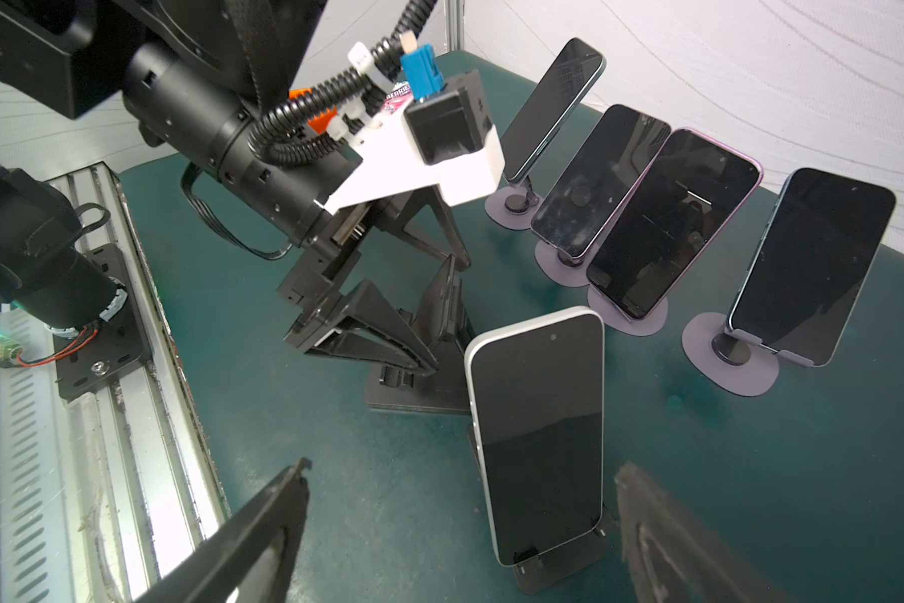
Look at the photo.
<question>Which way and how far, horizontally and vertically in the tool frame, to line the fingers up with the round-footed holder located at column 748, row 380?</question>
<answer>Right: 27.1 centimetres; down: 12.6 centimetres.</answer>
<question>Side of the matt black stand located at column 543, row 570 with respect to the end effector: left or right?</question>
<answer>Right.</answer>
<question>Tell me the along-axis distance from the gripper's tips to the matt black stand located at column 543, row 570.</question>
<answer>6.6 centimetres.</answer>
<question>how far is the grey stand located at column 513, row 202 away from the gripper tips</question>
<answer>41.5 centimetres.</answer>
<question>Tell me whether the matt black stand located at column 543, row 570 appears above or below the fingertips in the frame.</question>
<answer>Below.</answer>
